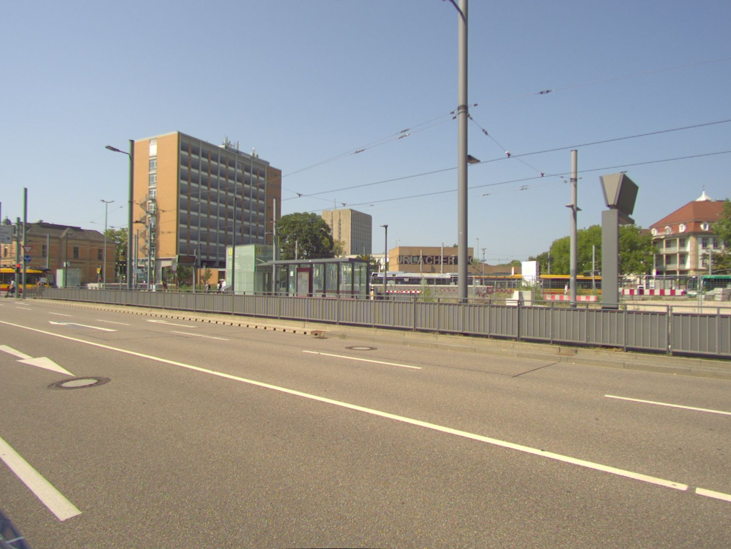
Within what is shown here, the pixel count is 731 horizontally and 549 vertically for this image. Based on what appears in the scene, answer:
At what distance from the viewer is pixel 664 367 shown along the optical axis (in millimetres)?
8457

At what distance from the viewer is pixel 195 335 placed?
1311 centimetres

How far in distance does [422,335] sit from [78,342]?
27.8 ft

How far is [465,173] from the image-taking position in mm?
11828

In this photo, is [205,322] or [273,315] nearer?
[273,315]

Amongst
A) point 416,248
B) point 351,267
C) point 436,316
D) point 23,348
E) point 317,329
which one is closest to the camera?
point 23,348

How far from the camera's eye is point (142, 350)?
373 inches

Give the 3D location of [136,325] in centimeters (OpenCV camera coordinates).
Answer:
(-814, 178, 1578)

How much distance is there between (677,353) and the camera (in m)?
9.05

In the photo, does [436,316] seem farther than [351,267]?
No

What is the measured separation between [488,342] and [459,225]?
2.95 meters

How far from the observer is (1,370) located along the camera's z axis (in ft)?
23.4

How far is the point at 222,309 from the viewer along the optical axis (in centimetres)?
1819

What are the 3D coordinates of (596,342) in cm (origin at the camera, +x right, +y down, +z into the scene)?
(472, 137, 964)

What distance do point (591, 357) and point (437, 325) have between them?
378 cm

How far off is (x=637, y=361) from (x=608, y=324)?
3.16ft

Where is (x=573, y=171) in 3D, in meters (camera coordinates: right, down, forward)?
(8.85, -4.27, 20.03)

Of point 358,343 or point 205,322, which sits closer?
point 358,343

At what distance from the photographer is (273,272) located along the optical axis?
3238cm

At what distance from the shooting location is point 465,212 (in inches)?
467

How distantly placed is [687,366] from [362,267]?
19531 mm

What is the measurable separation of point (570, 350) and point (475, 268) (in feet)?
230

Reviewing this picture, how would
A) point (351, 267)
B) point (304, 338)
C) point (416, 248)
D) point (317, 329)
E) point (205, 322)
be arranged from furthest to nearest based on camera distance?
point (416, 248) → point (351, 267) → point (205, 322) → point (317, 329) → point (304, 338)
